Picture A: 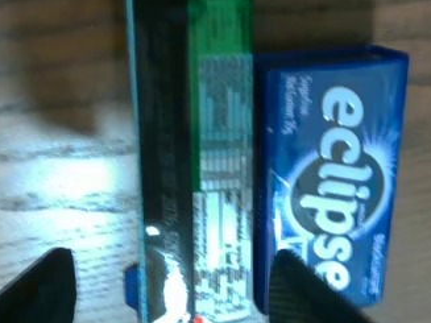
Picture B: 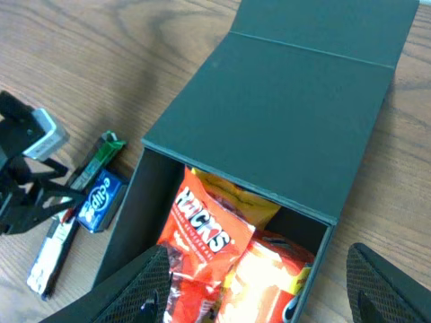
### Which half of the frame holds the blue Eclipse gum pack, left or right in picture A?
right

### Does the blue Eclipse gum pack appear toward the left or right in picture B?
left

